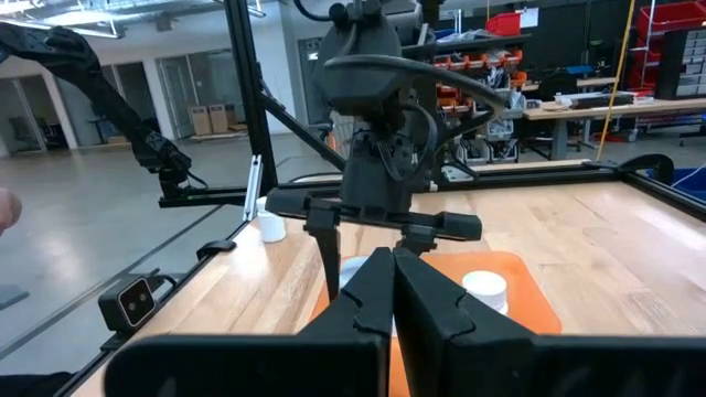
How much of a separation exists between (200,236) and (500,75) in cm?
240.6

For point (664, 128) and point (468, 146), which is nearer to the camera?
point (468, 146)

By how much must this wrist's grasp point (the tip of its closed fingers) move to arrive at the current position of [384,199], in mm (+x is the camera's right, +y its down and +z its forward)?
(15, -19, 183)

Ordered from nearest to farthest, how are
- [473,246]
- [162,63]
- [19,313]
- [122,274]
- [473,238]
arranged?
1. [473,238]
2. [473,246]
3. [19,313]
4. [122,274]
5. [162,63]

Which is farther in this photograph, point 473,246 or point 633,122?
point 633,122

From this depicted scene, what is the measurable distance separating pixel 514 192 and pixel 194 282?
58.3cm

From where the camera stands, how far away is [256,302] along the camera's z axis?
433 millimetres

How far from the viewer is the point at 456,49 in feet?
7.23

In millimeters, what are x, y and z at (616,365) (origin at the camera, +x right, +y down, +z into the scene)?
(25, 16, 34)

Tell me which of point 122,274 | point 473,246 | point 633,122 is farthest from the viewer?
point 633,122

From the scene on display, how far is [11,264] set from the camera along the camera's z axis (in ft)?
8.45

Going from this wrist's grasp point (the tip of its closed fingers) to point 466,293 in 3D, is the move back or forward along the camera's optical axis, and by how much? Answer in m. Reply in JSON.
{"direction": "back", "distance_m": 0.038}

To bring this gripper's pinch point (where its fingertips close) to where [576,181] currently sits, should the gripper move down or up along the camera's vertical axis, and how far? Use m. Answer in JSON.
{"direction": "up", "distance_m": 0.055}

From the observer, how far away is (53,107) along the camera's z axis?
14.936ft

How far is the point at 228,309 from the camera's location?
1.401 feet

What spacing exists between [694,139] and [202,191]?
4.57 metres

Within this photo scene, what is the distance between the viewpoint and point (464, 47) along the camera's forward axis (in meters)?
2.20

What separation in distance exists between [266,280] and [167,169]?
46.2 cm

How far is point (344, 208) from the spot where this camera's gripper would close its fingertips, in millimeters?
198

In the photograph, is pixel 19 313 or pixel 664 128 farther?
pixel 664 128

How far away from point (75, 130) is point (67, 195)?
102.4 cm

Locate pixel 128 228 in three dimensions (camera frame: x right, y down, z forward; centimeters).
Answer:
(-193.4, 24.8, 304.1)

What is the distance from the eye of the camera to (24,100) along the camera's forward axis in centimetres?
447.7

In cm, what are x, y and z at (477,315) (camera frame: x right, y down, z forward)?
(2.2, 2.0, 6.3)

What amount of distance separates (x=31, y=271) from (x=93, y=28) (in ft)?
11.24

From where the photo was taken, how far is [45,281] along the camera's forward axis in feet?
7.45

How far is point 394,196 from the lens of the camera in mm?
293
